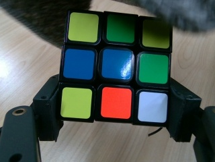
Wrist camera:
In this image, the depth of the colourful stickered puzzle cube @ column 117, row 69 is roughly 8.4 cm.
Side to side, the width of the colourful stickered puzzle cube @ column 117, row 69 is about 6.3 cm.
